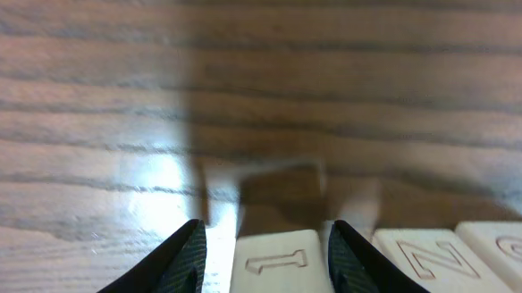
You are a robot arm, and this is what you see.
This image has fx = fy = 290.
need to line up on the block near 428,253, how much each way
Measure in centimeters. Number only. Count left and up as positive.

[-5.3, -0.3]

